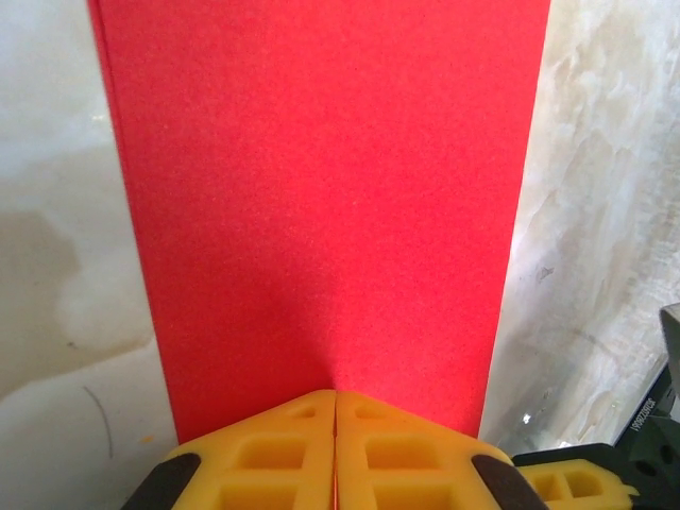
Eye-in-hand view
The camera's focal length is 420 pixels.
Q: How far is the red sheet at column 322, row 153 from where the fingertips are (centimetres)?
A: 5.6 cm
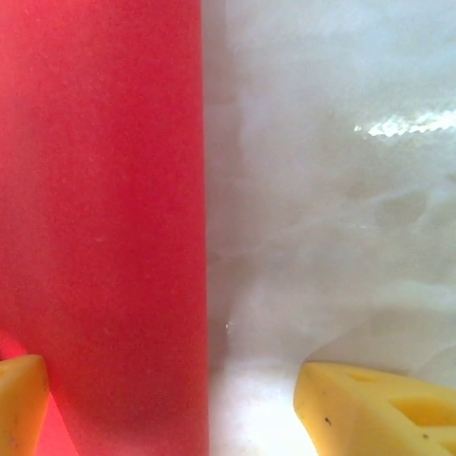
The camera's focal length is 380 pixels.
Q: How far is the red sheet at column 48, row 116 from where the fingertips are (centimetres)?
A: 6.8 cm
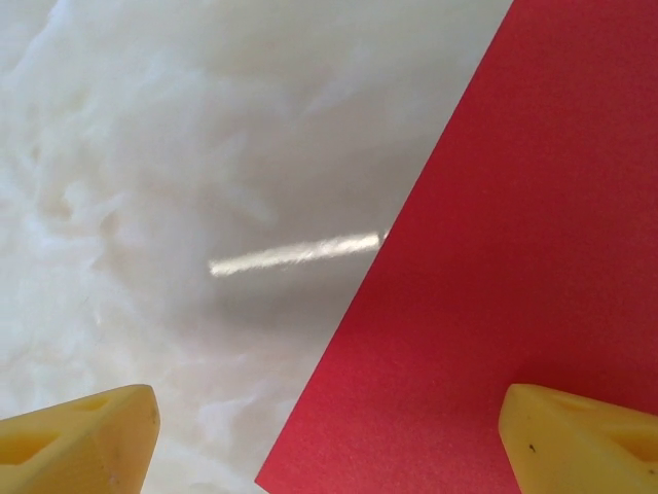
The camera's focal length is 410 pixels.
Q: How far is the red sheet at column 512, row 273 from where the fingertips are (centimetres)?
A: 5.0 cm
